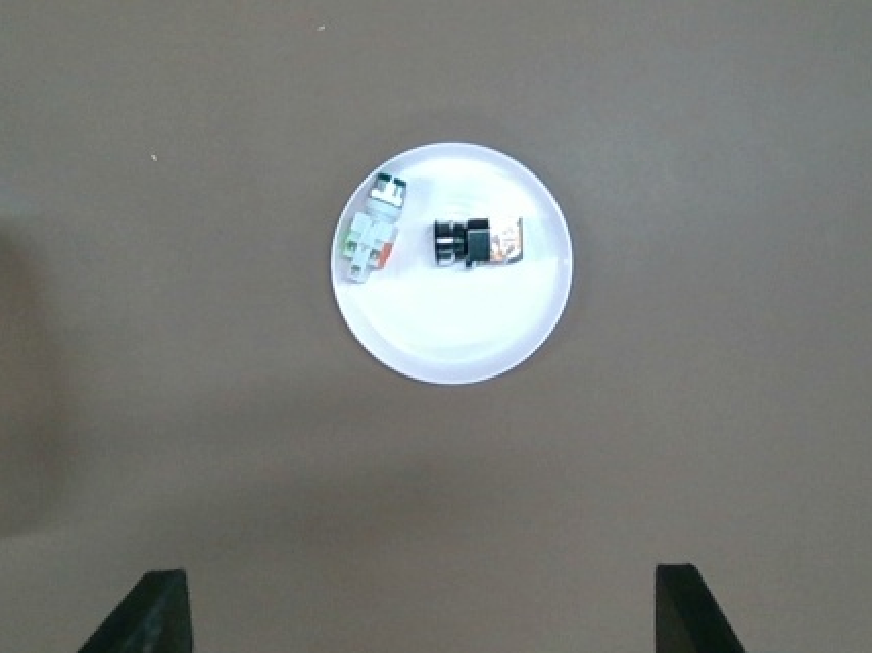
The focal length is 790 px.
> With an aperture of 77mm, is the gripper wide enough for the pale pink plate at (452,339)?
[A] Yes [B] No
B
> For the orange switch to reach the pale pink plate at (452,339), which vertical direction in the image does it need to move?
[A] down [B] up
A
